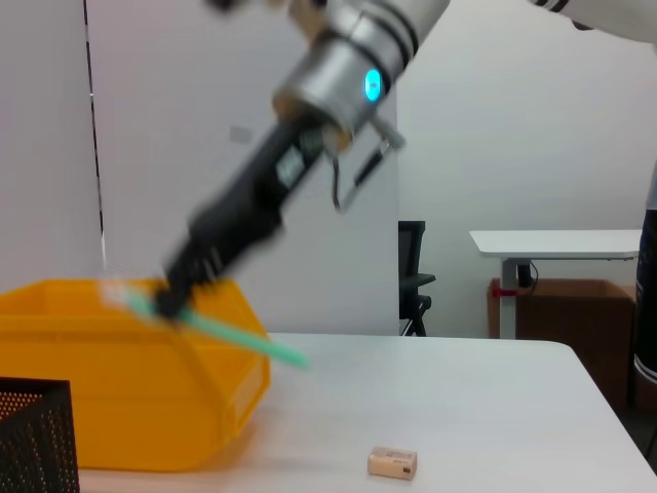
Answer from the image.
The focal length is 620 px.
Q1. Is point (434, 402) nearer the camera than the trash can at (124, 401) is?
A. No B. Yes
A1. A. No

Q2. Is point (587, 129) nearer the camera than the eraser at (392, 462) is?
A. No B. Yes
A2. A. No

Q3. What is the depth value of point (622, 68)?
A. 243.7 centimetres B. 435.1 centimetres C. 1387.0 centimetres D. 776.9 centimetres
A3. A. 243.7 centimetres

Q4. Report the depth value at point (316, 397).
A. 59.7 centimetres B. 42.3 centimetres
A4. A. 59.7 centimetres

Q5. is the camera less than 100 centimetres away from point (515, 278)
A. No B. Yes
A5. A. No

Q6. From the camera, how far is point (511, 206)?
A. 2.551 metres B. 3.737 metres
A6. A. 2.551 metres

